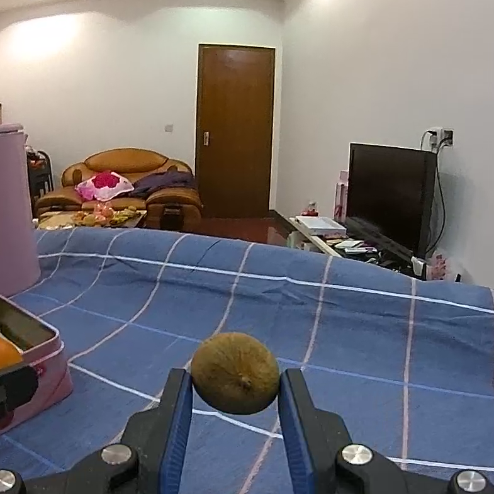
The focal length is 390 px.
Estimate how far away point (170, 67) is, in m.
3.838
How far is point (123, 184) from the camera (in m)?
3.402
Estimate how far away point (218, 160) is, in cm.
429.1
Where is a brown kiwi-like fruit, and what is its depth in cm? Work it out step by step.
Pixel: (235, 374)
Edge pixels: (190, 371), (280, 376)
Apparent span = sqrt((280 - 190)**2 + (376 - 371)**2) = 90 px
Real span ~ 2.8 cm
Depth = focal length * real span / apparent span = 390 * 2.8 / 90 = 12.1 cm
